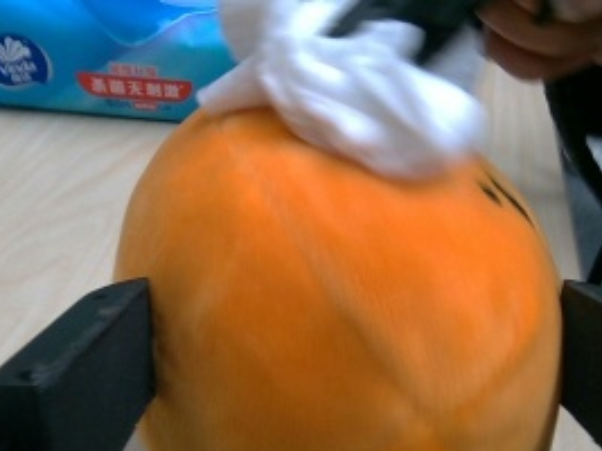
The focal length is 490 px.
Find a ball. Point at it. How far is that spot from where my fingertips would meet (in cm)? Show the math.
Where the fingertips would meet: pixel (350, 303), depth ≈ 11.4 cm
Ball: pixel (339, 339), depth ≈ 6.9 cm
Ahead = object depth − fingertip depth = 6.9 − 11.4 = -4.5 cm
Right of the fingertips ≈ -0.5 cm
Down from the fingertips ≈ 0.2 cm
Straight-line distance = √(ahead² + right² + down²) = √((-4.5)² + (-0.5)² + 0.2²) = 4.5 cm
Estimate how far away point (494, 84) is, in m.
0.367
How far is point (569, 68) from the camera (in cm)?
18.2
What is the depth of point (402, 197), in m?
0.086
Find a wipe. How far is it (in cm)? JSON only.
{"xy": [361, 91], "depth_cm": 8.6}
